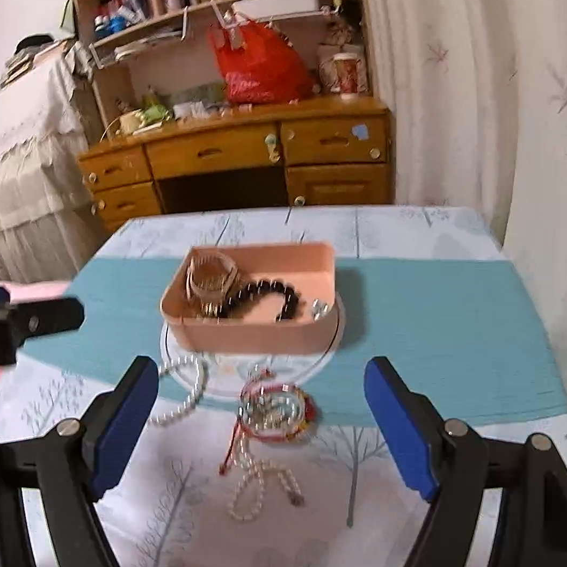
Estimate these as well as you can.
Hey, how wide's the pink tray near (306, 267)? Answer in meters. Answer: 0.192 meters
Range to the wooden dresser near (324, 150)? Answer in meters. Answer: 0.988 meters
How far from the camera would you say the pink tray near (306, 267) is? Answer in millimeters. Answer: 395 millimeters
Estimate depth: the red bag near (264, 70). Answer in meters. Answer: 0.976 meters
